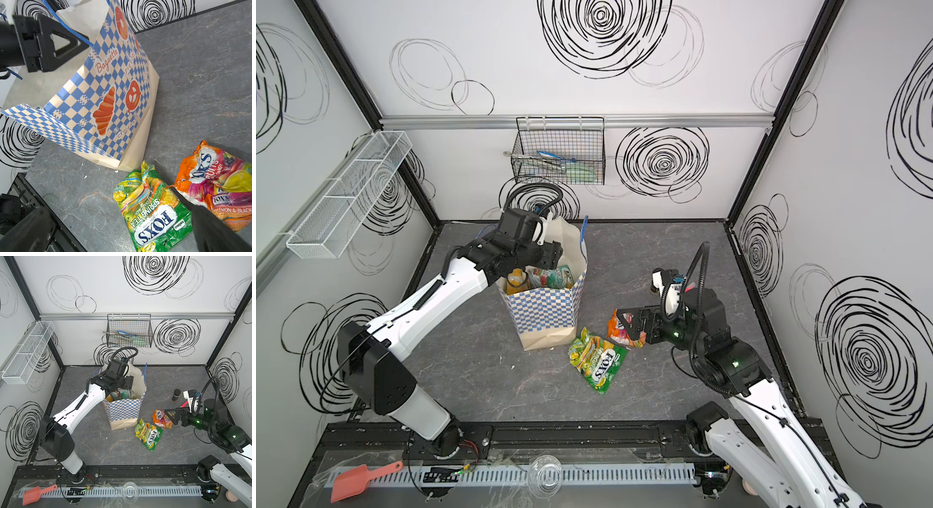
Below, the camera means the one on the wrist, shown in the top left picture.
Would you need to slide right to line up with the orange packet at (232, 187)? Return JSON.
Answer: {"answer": true}
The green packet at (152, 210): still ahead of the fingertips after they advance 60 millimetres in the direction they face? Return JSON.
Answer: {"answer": true}
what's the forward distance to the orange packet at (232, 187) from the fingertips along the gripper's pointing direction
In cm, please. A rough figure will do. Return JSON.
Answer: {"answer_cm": 10}
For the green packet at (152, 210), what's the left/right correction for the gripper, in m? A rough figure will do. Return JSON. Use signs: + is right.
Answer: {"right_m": 0.07}
